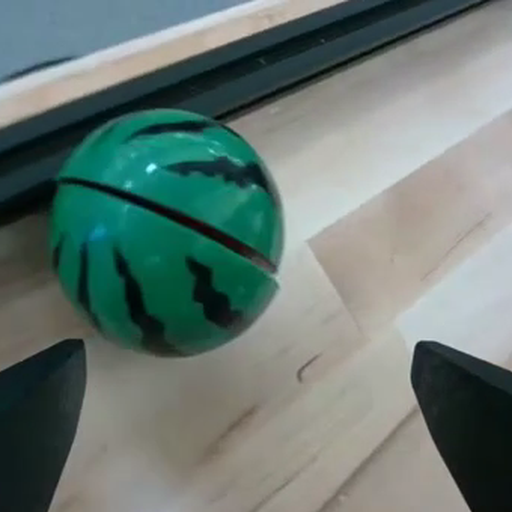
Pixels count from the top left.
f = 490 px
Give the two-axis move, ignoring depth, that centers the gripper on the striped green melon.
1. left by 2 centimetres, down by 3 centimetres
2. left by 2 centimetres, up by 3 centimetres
2
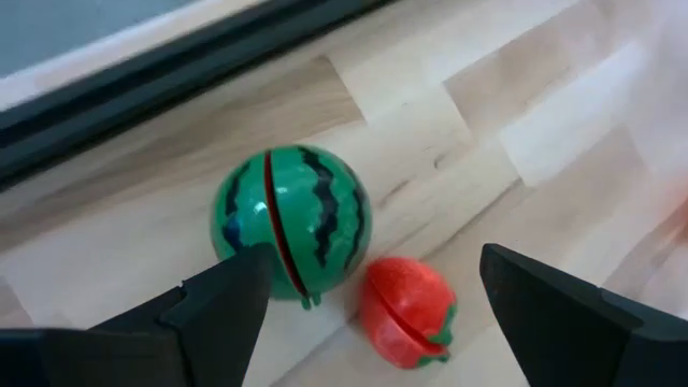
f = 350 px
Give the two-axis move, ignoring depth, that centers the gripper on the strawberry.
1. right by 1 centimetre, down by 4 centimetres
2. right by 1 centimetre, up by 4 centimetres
1
